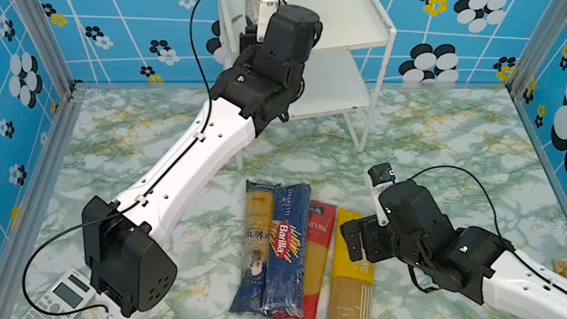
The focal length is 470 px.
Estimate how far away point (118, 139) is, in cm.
112.9
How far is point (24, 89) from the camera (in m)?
1.084
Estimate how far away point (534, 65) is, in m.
1.173
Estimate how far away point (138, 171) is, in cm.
106.3
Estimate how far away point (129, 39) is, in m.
1.155
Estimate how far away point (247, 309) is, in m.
0.835
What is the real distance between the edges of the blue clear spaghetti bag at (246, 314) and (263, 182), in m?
0.271
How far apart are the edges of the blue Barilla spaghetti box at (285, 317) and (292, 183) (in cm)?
26.8
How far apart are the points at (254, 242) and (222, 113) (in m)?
0.437
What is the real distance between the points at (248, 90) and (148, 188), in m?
0.165
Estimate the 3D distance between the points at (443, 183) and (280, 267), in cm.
43.4
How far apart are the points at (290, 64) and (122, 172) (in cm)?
60.6
